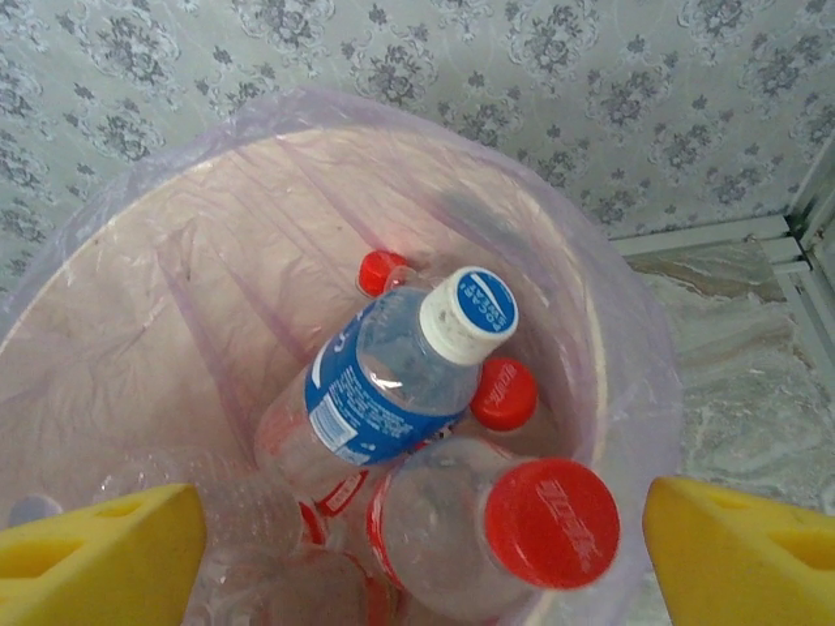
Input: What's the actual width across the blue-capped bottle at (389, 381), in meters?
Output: 0.057 meters
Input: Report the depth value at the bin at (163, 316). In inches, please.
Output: 11.7 inches
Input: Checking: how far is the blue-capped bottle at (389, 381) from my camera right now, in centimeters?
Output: 19.2 centimeters
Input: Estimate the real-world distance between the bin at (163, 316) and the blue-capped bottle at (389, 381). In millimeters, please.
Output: 175 millimeters
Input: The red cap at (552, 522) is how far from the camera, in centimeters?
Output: 12.4 centimeters
